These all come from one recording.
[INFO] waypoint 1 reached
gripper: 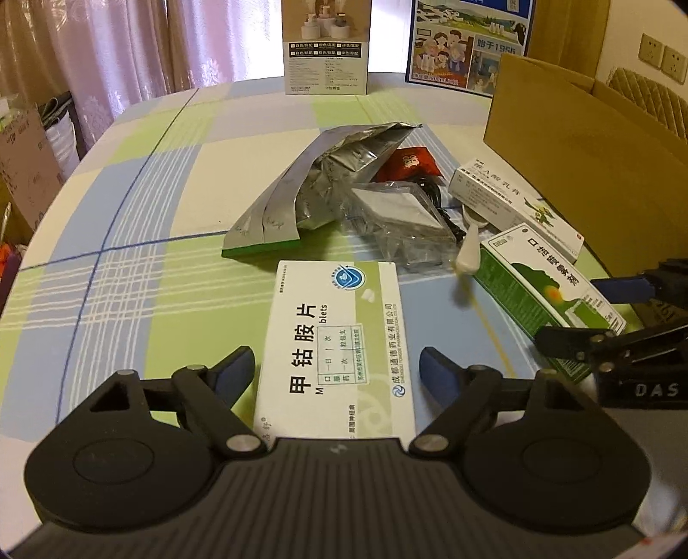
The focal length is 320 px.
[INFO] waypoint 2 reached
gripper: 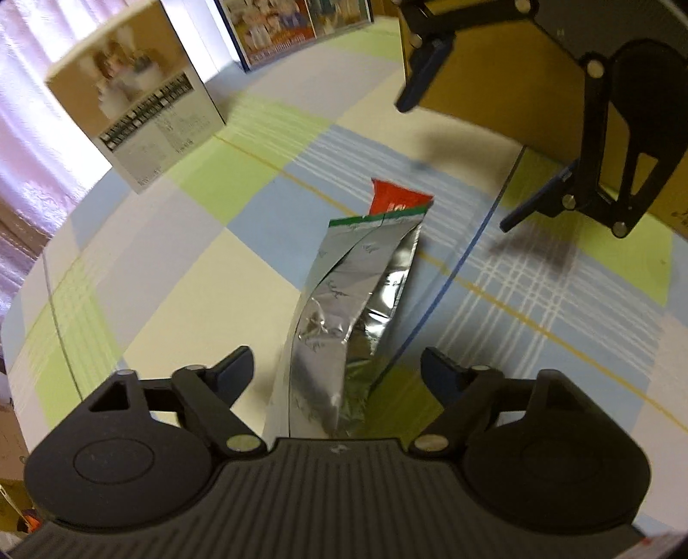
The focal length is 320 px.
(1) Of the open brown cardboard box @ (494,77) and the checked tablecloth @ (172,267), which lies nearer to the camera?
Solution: Should be the open brown cardboard box.
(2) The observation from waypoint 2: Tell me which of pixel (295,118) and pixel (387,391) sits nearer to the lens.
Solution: That's pixel (387,391).
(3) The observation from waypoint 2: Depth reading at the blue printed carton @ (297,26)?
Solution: About 13.6 inches.
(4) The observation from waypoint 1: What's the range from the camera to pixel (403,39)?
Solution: Pixel (403,39) sits about 36.1 inches away.
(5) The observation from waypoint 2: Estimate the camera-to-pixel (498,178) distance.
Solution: 8.8 inches from the camera.
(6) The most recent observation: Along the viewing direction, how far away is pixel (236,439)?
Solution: Somewhere near 2.4 inches.
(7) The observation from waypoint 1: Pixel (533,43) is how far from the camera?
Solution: 20.2 inches from the camera.
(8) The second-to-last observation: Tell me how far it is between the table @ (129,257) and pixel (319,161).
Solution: Somewhere around 6.6 inches.
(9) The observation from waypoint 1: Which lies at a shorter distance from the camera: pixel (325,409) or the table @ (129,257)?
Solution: Pixel (325,409) is closest.
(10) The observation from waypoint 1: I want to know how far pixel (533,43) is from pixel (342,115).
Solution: ~23.6 inches
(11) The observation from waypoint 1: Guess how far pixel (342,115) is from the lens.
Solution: Somewhere near 15.0 inches.
